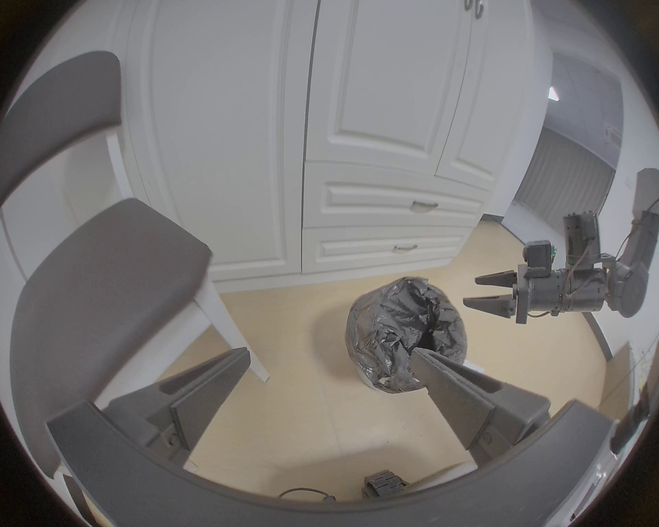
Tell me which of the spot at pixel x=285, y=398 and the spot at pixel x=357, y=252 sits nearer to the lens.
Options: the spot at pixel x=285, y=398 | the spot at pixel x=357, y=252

the spot at pixel x=285, y=398

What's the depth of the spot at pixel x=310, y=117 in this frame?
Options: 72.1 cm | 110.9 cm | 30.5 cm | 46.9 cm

30.5 cm

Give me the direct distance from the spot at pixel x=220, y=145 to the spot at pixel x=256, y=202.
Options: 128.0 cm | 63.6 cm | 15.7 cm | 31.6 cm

15.7 cm

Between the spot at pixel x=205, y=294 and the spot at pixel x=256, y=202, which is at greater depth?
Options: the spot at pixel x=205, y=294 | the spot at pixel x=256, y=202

the spot at pixel x=256, y=202

